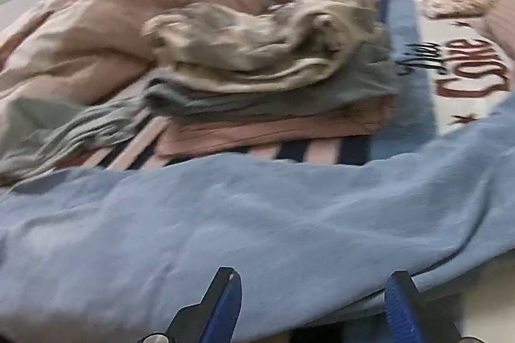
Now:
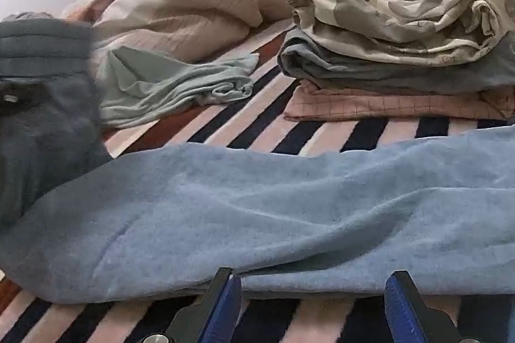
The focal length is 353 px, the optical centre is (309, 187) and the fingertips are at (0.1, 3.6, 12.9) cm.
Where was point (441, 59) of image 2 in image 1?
[289, 81]
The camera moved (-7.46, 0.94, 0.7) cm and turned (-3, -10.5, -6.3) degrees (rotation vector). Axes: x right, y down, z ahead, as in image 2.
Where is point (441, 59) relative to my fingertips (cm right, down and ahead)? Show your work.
Same point in image 1: (289, 81)
Lens distortion: too large to triangulate
Depth ≈ 30.6 cm
Right of the camera ≈ 12.7 cm
Down from the camera ≈ -12.4 cm
Offset = (right, down, depth) − fingertips = (12.7, -12.4, 30.6) − (0.1, 3.6, 12.9) = (12.6, -16.0, 17.7) cm
Would the fingertips close on that exact spot? no
